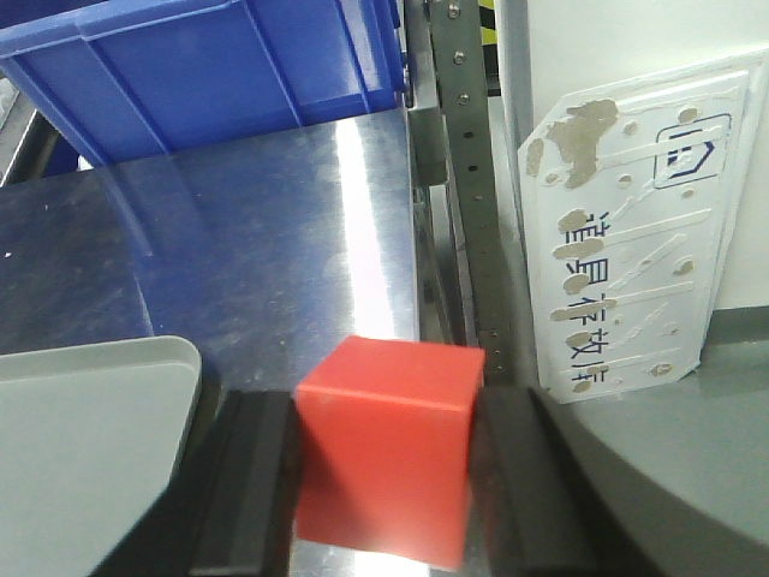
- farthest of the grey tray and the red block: The grey tray
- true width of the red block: 0.031 m
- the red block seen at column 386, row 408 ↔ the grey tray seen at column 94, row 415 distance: 0.317 m
